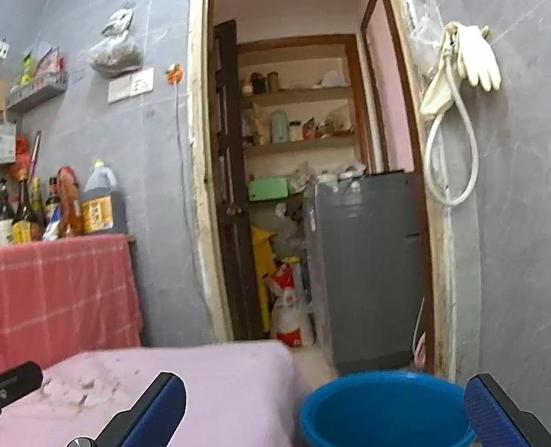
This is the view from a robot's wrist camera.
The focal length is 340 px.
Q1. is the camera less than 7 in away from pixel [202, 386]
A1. No

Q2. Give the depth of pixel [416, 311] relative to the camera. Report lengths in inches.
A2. 51.6 in

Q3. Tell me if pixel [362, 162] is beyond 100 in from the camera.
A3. No

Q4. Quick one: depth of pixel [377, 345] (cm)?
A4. 132.0 cm

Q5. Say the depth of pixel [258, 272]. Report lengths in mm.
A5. 1914 mm

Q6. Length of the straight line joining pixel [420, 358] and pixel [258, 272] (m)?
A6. 1.021 m

